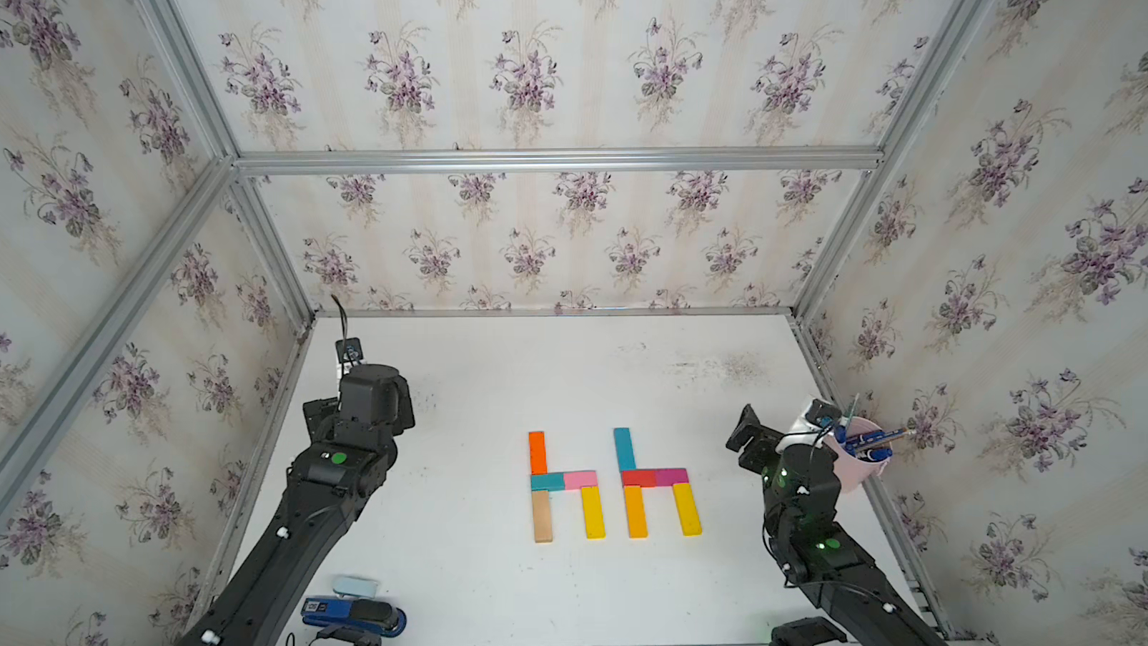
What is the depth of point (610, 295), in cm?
123.7
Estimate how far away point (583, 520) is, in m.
0.912
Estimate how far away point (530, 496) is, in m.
0.936
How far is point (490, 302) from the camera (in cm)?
124.9
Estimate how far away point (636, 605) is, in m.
0.820
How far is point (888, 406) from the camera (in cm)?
102.8
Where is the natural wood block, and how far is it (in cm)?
(541, 504), 92.3 cm
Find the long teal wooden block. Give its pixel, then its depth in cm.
(627, 460), 96.4 cm
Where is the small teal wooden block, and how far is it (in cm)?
(551, 481), 95.0 cm
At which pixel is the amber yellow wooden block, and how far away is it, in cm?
(637, 527), 90.3 cm
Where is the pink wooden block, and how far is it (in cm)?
(575, 480), 94.8 cm
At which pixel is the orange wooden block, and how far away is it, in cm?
(537, 458), 97.3 cm
